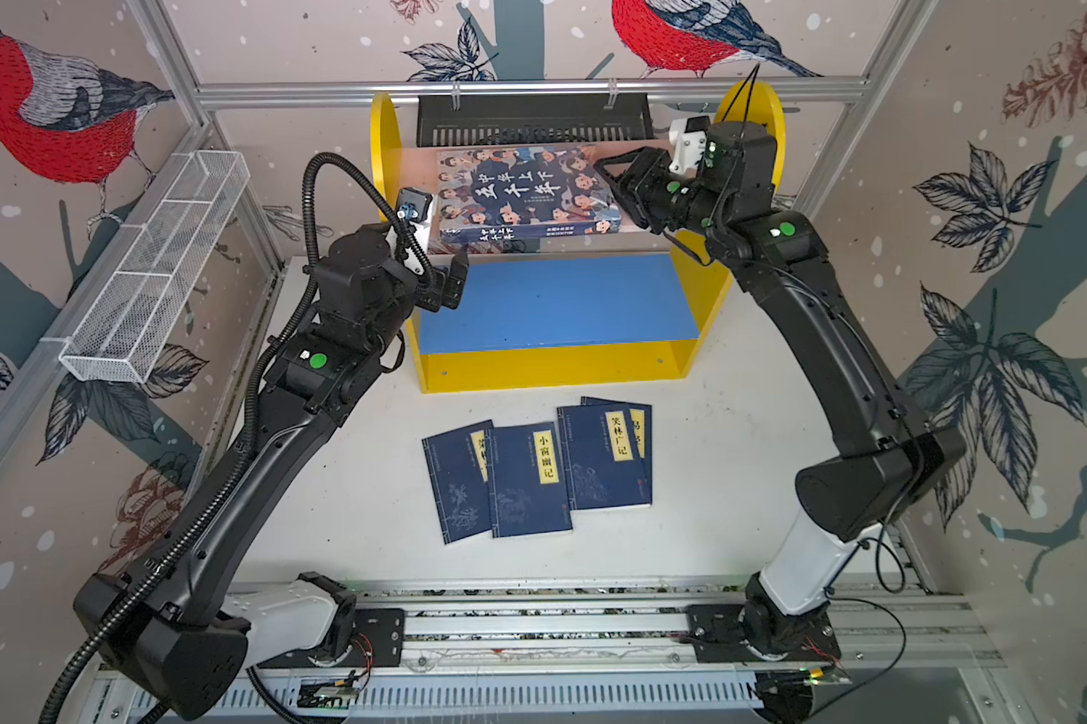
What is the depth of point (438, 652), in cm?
73.4
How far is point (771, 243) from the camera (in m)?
0.513
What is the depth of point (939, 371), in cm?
79.8
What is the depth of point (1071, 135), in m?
0.604
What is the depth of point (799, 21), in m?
0.878
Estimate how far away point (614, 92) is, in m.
0.919
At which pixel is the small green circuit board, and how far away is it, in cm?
(347, 695), 70.8 cm
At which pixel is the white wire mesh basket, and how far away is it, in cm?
(135, 313), 73.4 cm
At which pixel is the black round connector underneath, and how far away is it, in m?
(794, 701), 0.714 m
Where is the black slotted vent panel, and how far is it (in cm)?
(445, 121), 94.9 cm
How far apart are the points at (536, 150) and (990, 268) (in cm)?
63.3
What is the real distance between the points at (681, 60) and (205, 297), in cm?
98.0
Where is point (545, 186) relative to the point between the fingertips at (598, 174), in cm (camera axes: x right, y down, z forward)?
-7.2, 1.7, 0.0
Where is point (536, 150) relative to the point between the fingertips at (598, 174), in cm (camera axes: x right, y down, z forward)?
-8.1, -4.7, 5.1
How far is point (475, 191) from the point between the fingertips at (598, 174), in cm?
17.0
